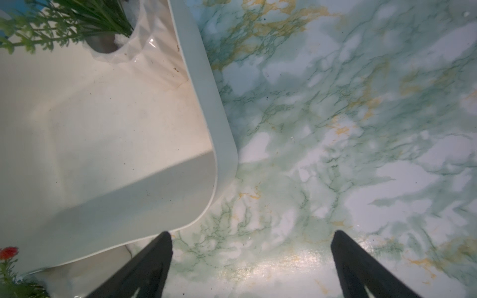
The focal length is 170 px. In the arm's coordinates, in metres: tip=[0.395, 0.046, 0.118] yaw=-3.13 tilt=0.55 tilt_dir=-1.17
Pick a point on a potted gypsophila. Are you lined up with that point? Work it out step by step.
Potted gypsophila: at (126, 33)
Where the gripper would land: (268, 195)
Gap right in the picture ≈ -0.125 m
Gap up in the picture ≈ 0.150 m
Picture right, in the arm's axes = (cos(yaw), sin(yaw)) = (cos(-3.13), sin(-3.13)) = (-1.000, -0.012)
Picture up, in the arm's axes = (-sin(yaw), cos(yaw)) = (0.012, -1.000)
Move = gap right × picture right + gap up × picture up = -0.125 × (-1.000, -0.012) + 0.150 × (0.012, -1.000) = (0.127, -0.148) m
Target = tip + move = (0.395, 0.046) + (0.127, -0.148) = (0.522, -0.102) m
Distance to move = √(0.127² + (-0.148)²) = 0.195 m
Lined up (within 0.02 m)? 0.195 ≥ 0.02, so no
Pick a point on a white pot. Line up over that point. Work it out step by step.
White pot: at (149, 56)
Where the gripper would land: (268, 195)
Gap right in the picture ≈ -0.111 m
Gap up in the picture ≈ 0.135 m
Picture right, in the arm's axes = (cos(yaw), sin(yaw)) = (cos(-3.13), sin(-3.13)) = (-1.000, -0.012)
Picture up, in the arm's axes = (-sin(yaw), cos(yaw)) = (0.012, -1.000)
Move = gap right × picture right + gap up × picture up = -0.111 × (-1.000, -0.012) + 0.135 × (0.012, -1.000) = (0.113, -0.134) m
Target = tip + move = (0.395, 0.046) + (0.113, -0.134) = (0.508, -0.088) m
Distance to move = √(0.113² + (-0.134)²) = 0.175 m
Lined up before the move (within 0.02 m)? 0.175 ≥ 0.02, so no
